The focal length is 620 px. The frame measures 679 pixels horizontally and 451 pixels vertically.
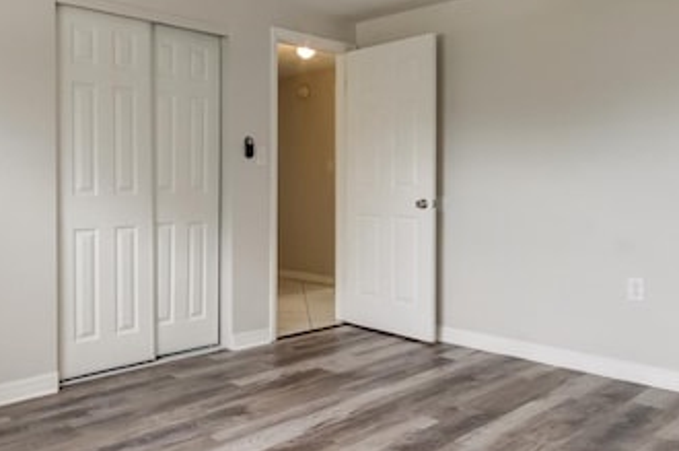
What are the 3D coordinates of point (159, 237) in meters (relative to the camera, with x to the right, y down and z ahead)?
(-1.08, 0.07, 3.61)

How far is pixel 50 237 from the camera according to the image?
9.81 ft

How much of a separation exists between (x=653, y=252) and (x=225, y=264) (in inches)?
94.7

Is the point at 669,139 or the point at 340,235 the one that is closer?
the point at 669,139

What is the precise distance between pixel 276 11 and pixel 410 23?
3.21 ft

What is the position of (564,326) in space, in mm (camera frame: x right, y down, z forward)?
(1282, 579, 3945)

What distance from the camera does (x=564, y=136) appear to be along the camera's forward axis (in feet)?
12.7

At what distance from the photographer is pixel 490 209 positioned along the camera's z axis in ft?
13.8

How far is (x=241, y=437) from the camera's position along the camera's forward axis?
8.73 ft

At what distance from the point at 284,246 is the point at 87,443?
4729mm

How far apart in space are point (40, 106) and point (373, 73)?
2.38 m

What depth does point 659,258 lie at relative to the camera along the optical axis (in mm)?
3626

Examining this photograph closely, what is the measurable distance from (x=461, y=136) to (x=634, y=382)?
1721 mm

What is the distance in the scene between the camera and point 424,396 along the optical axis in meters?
3.30

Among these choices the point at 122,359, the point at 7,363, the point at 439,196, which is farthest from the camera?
the point at 439,196

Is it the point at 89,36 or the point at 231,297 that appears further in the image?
the point at 231,297

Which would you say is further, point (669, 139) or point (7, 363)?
point (669, 139)

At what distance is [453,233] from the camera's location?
436 centimetres

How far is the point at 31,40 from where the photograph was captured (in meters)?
2.84

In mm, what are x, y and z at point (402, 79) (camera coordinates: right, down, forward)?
(405, -1004, 4313)

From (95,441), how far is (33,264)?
961mm

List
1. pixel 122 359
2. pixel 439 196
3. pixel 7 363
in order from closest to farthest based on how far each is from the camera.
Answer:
pixel 7 363 < pixel 122 359 < pixel 439 196

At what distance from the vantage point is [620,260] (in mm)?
3747
